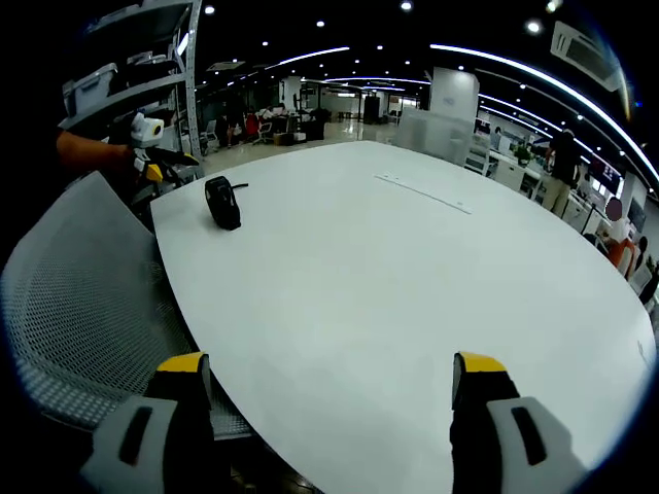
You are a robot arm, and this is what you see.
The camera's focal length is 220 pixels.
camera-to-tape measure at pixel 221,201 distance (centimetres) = 34.2
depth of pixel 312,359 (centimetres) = 19.2
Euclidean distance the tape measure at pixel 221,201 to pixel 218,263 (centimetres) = 12.3
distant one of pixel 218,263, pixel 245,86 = pixel 245,86
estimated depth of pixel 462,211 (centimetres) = 47.3
